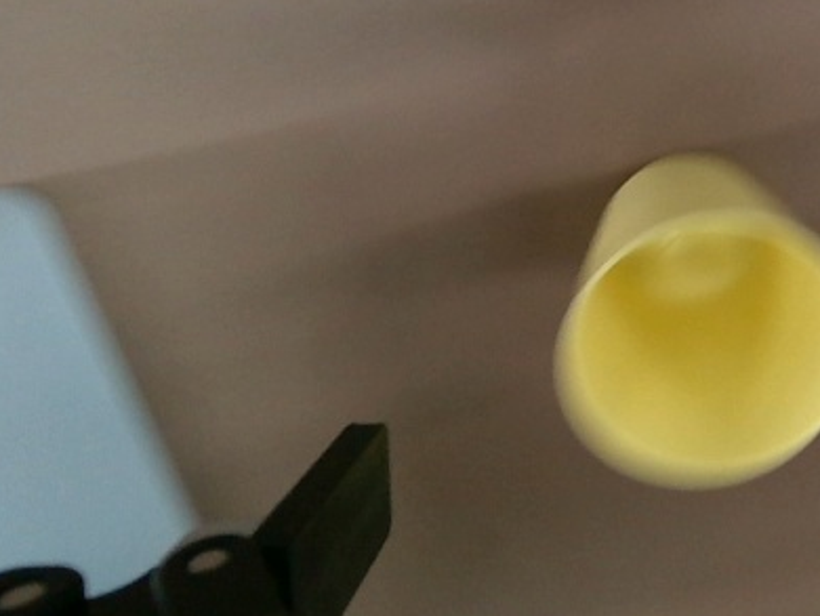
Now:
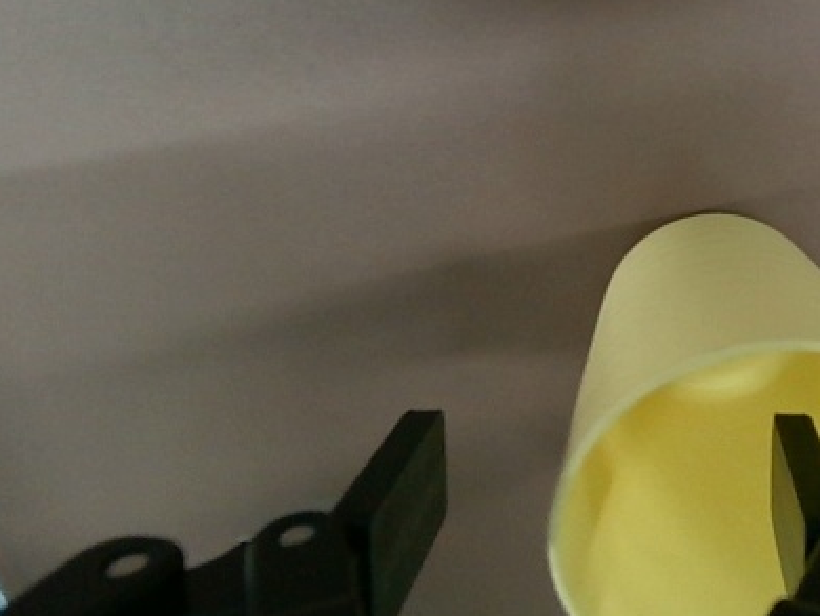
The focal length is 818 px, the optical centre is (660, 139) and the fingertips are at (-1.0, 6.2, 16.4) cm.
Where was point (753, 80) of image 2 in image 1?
[710, 57]
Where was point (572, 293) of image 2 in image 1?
[581, 221]
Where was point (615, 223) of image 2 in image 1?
[612, 166]
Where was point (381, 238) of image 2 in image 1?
[434, 189]
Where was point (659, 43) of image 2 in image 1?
[637, 34]
